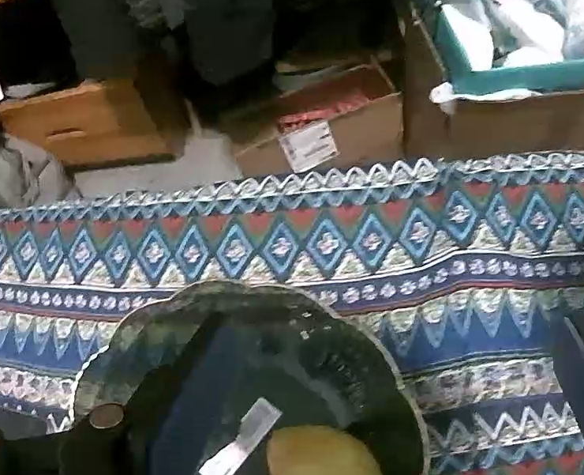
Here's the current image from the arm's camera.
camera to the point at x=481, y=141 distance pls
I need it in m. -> About 0.55m.
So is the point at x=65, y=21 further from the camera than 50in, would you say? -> Nope.
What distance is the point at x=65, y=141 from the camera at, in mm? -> About 846mm.
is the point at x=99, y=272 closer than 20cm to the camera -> Nope.
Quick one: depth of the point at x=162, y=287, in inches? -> About 15in.
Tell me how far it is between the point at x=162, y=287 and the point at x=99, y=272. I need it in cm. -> About 6cm.
